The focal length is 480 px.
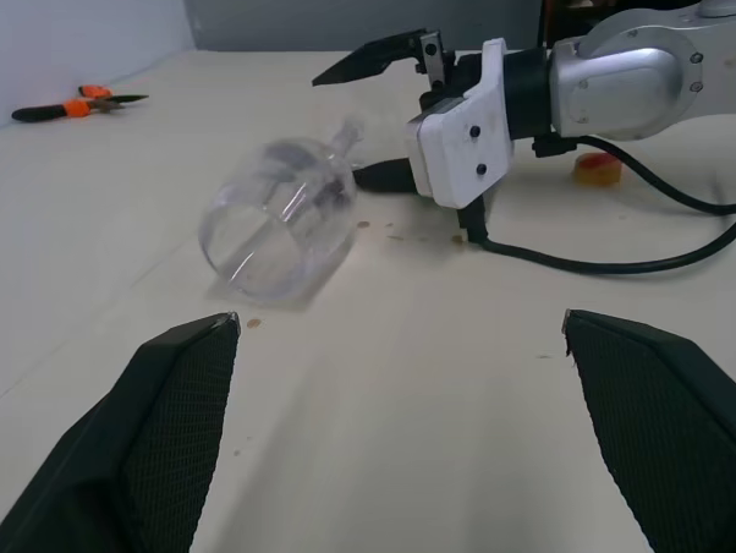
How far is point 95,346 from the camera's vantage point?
0.258m

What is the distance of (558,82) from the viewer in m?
0.252

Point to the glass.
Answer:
(280, 212)

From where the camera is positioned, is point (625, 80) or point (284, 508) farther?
point (625, 80)

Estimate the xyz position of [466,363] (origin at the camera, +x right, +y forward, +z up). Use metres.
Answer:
(0.046, 0.222, -0.040)

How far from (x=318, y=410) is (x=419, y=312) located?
0.076 meters

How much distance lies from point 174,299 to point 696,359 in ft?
0.885

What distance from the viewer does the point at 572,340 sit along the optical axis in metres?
0.100

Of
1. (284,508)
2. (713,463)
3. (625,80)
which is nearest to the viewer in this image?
(713,463)

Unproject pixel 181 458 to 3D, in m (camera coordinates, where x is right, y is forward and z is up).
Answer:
(-0.028, 0.071, -0.027)

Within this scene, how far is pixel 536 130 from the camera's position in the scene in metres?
0.272

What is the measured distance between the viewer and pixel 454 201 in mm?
246

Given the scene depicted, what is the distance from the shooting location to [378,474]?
7.23 inches

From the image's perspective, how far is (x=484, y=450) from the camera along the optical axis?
0.186 metres

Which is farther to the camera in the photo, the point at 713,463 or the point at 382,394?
the point at 382,394

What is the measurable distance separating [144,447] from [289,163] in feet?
0.727

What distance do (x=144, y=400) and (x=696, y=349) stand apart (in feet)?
0.267

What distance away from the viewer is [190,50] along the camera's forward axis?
84.7cm

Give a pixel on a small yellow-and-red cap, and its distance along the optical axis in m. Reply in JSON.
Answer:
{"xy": [599, 169], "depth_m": 0.325}
